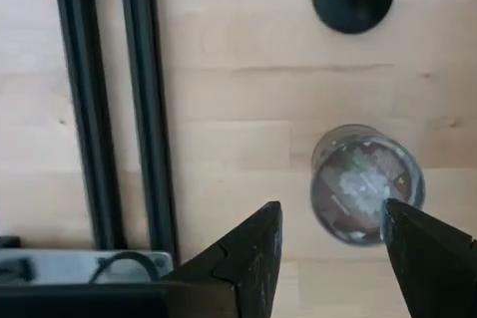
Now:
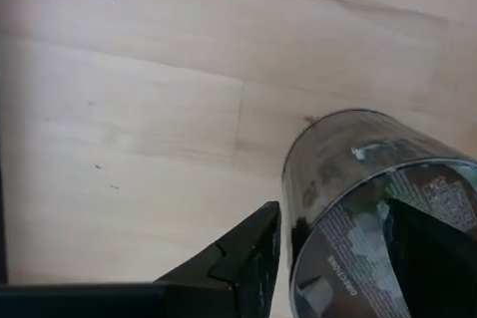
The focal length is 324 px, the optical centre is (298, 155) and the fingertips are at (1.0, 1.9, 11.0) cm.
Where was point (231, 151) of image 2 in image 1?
[288, 159]
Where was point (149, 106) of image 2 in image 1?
[242, 143]
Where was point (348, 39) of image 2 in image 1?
[343, 87]
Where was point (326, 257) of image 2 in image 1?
[331, 196]
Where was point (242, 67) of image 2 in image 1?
[287, 113]
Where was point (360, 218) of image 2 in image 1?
[343, 175]
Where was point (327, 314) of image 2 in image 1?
[336, 224]
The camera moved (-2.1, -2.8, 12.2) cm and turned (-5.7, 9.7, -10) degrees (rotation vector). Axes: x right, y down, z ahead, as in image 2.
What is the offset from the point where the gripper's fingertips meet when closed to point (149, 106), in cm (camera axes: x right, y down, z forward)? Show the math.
Match in image 1: (242, 143)
Lens distortion: small
Without the rotation = (242, 143) rotated by (5.7, -9.7, 10) degrees = (189, 94)
Shift in x = 189 - 149 = 40 px
Pixels from centre = 189 - 298 = -109 px
Depth = (focal length * move right - pixels from centre * move ahead) / shift = (324 * (-2.1) - (-109) * 12.2) / 40 = (-680.4 - (-1329.8)) / 40 = 649.4 / 40 = 16.2 cm
Right of the camera = (x - centre x) * depth / focal length = (149 - 298) * 16.2 / 324 = -7.4 cm
Down from the camera = (y - centre y) * depth / focal length = (106 - 155) * 16.2 / 324 = -2.4 cm
From the fingertips = (right, down, depth) - fingertips = (-7.4, -2.4, 16.2) - (1.0, 1.9, 11.0) = (-8.4, -4.3, 5.2) cm
Between the fingers? no
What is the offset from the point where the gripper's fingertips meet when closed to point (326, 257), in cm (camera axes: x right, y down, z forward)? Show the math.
Match in image 1: (331, 196)
Lens distortion: small
Without the rotation = (331, 196) rotated by (5.7, -9.7, 10) degrees = (271, 164)
Shift in y = 164 - 257 = -93 px
Pixels from centre = 164 - 155 = 9 px
Depth = (focal length * move down - pixels from centre * move ahead) / shift = (324 * (-2.8) - 9 * 12.2) / (-93) = (-907.2 - 109.8) / (-93) = -1017 / (-93) = 10.9 cm
Right of the camera = (x - centre x) * depth / focal length = (326 - 298) * 10.9 / 324 = 0.9 cm
Down from the camera = (y - centre y) * depth / focal length = (257 - 155) * 10.9 / 324 = 3.4 cm
From the fingertips = (right, down, depth) - fingertips = (0.9, 3.4, 10.9) - (1.0, 1.9, 11.0) = (-0.1, 1.5, -0.1) cm
Between the fingers? maybe
